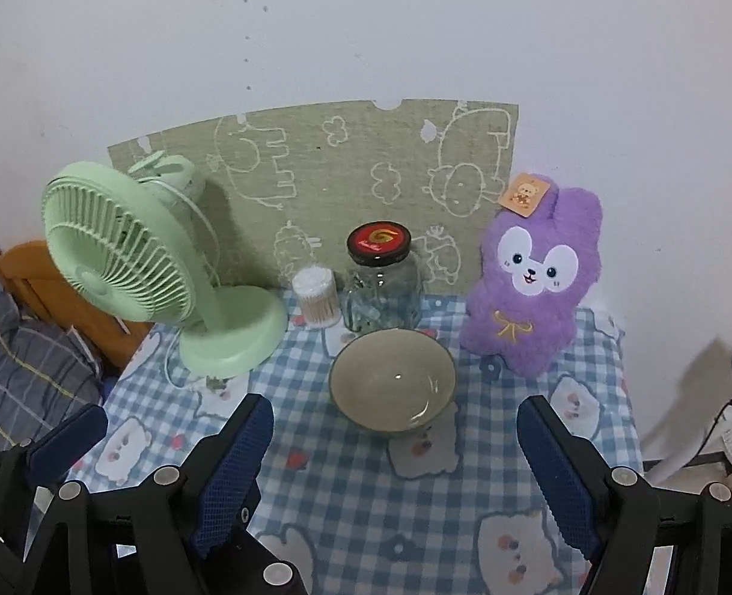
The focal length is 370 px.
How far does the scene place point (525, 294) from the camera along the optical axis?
361 mm

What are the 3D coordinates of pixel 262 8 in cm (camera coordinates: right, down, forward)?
(-11.9, -31.1, 30.0)

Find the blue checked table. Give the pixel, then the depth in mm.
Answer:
[335,490], 339 mm

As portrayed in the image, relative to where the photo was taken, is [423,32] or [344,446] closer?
[423,32]

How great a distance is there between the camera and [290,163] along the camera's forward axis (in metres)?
0.433

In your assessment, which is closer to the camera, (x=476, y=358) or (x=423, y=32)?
(x=423, y=32)

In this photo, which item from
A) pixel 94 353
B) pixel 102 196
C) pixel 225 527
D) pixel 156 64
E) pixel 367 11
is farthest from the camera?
pixel 94 353

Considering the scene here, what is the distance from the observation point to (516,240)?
0.363 m

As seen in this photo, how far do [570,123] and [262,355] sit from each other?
0.468m

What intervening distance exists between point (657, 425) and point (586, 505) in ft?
3.002

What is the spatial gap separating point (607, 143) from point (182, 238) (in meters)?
0.445

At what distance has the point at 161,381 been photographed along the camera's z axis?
1.529 ft

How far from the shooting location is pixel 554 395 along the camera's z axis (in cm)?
38.0

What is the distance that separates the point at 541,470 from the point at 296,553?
0.305 m

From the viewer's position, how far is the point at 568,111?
31.2 cm

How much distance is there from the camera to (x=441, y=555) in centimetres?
27.5

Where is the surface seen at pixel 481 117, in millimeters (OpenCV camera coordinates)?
(119, -192, 346)

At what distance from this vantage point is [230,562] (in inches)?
2.66

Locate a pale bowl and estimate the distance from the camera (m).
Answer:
(390, 385), 0.391 m
